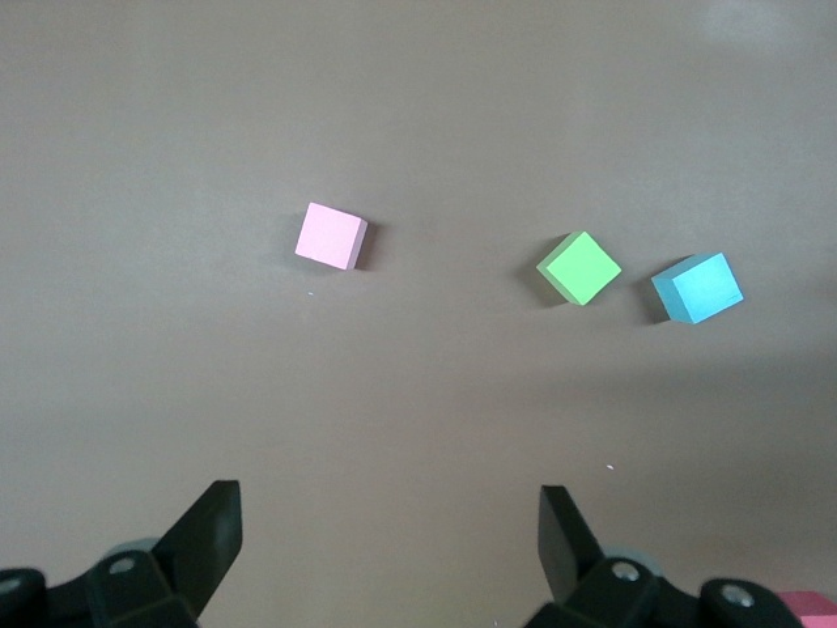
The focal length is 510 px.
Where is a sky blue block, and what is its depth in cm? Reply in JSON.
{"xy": [699, 287], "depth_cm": 56.3}
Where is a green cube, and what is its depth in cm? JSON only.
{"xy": [580, 268], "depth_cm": 56.4}
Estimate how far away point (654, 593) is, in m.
0.10
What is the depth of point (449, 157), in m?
0.61
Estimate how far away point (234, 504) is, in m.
0.15
